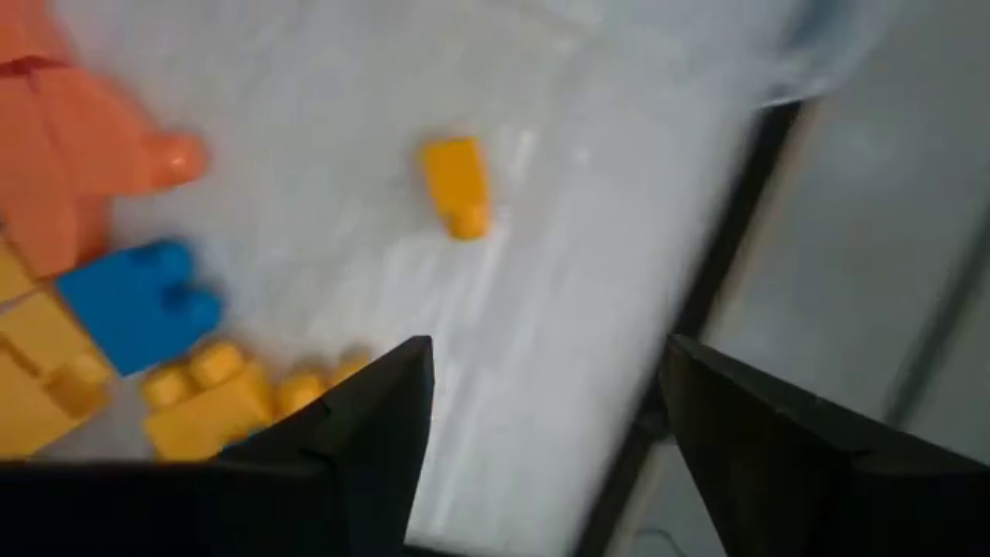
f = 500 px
Input: If a cover slid in from the right edge of the image, would the blue block at <146, 314> be hidden before or after the yellow block at <452, 161>?
Output: after
Input: If you sort the yellow block at <452, 161> and the blue block at <146, 314> by negative x ascending, which is at index 0, the yellow block at <452, 161> or the blue block at <146, 314>?
Output: the yellow block
